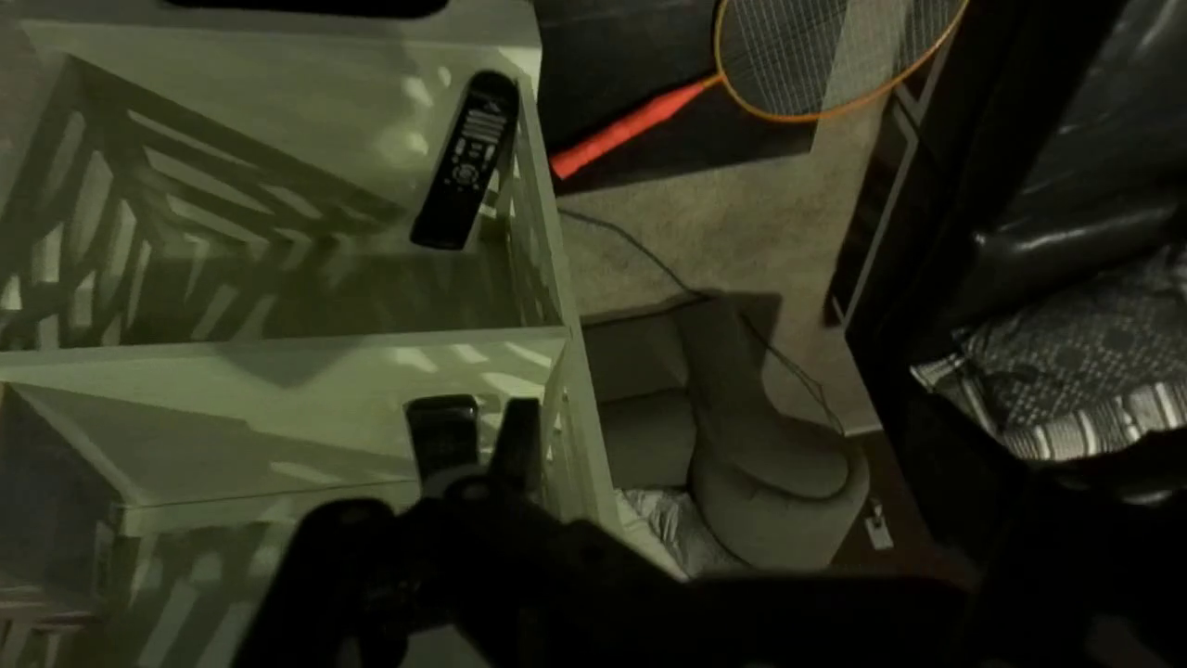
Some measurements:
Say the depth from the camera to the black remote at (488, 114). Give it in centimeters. approximately 65.4 centimeters
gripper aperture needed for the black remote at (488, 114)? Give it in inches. approximately 2.1 inches
